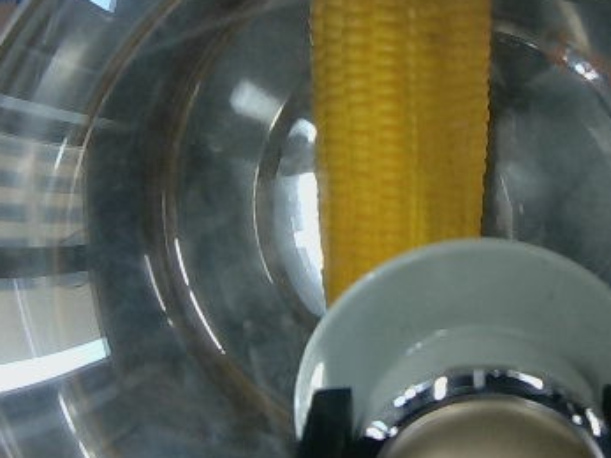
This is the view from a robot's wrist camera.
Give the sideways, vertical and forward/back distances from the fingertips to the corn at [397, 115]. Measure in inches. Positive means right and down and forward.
(-0.7, -2.3, 2.5)
